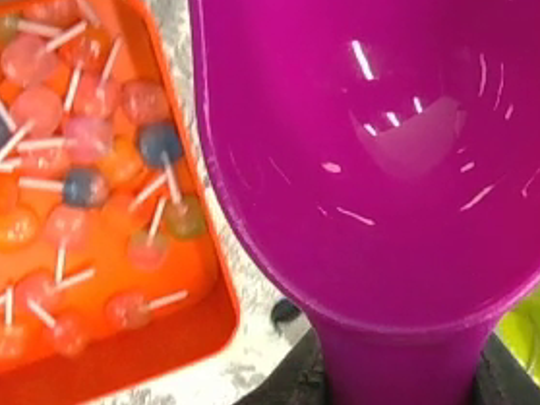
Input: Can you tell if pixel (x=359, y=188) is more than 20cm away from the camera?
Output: No
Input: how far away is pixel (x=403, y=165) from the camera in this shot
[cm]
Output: 10.8cm
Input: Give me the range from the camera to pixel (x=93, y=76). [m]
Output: 0.382m
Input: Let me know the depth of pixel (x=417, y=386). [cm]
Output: 10.6cm
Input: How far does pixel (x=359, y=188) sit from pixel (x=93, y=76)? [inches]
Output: 11.6in
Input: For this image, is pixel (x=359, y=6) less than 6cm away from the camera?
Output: No
